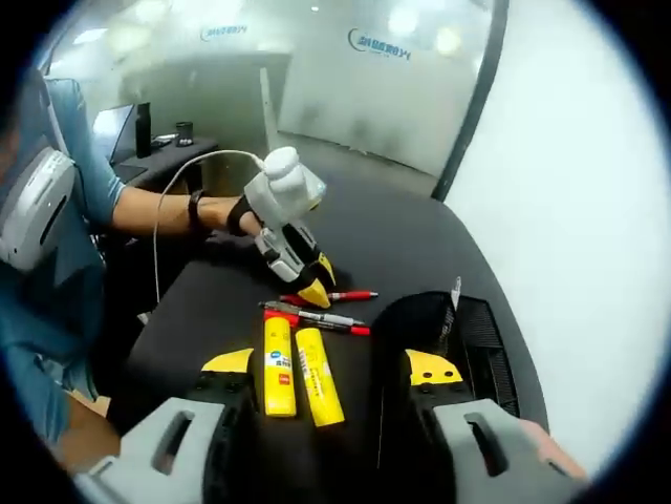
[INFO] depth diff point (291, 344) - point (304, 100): -18.8 inches.
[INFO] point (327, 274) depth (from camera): 12.6 inches.
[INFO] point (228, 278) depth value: 11.6 inches.
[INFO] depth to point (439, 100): 25.5 inches.
